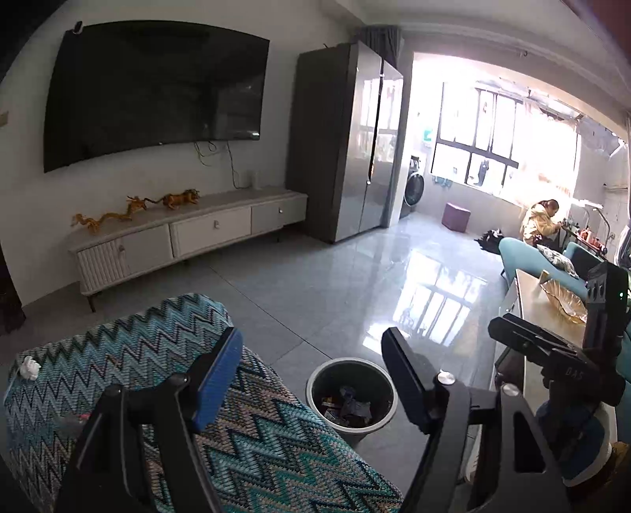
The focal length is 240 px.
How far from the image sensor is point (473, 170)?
2.989m

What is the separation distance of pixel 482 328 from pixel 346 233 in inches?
53.77

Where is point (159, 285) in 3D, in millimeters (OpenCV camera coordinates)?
(-933, 122, 1272)

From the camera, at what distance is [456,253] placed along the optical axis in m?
2.322

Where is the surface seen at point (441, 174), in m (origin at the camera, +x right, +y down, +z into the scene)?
(2.095, -1.476, 3.322)

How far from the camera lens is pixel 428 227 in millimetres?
3039

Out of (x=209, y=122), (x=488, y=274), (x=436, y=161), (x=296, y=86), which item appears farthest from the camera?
(x=436, y=161)

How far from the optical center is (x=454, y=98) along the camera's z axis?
266.5cm

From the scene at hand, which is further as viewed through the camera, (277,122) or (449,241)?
(449,241)

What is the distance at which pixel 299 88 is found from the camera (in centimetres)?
170.6

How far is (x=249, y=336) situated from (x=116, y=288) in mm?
972

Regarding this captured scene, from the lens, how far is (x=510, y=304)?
3.122ft

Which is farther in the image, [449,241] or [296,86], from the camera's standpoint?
[449,241]

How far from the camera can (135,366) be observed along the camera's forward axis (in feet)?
1.052

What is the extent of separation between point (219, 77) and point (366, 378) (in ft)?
6.055

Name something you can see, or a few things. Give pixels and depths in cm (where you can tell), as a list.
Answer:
- low table (540, 315)
- round grey-white trash bin (317, 376): 61.4 cm
- tall fridge (350, 142): 164.5 cm
- long white TV cabinet (213, 229): 145.6 cm
- wall TV (154, 91): 90.6 cm
- person (540, 225)

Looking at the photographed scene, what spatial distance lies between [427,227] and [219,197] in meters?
2.665

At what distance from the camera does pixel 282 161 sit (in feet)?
6.682
